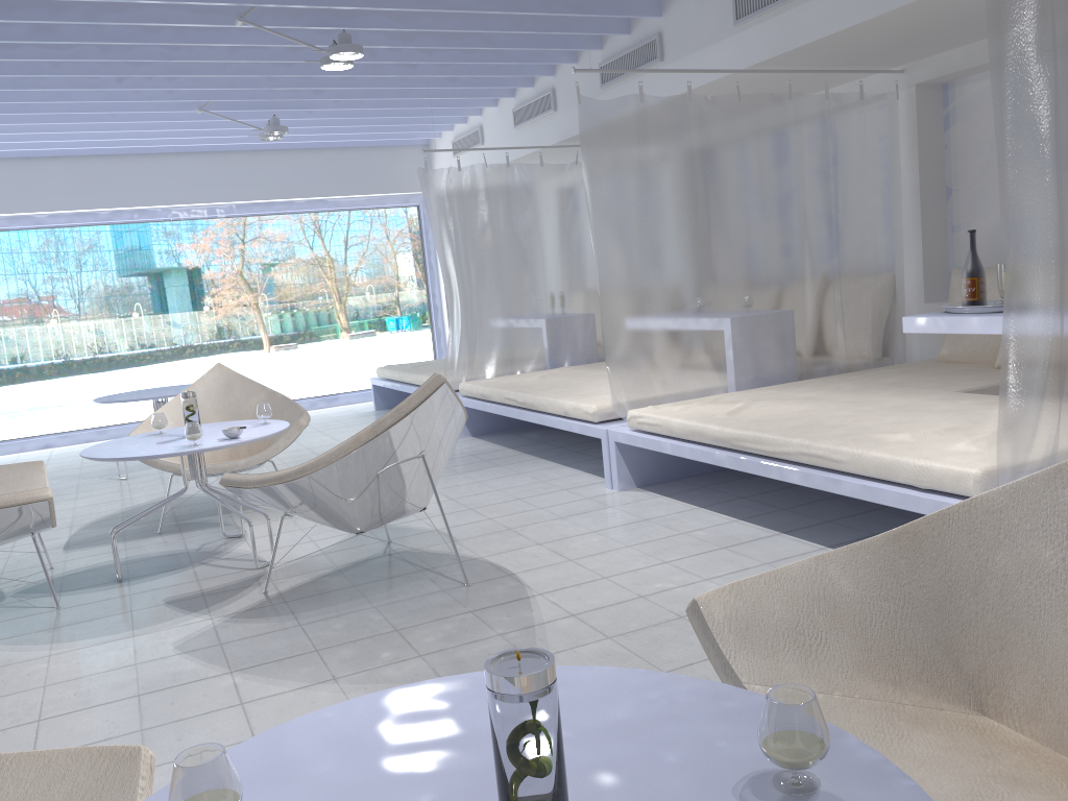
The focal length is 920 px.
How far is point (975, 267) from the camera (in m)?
3.61
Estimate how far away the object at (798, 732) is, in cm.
89.8
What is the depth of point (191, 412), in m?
3.84
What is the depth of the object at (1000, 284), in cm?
357.4
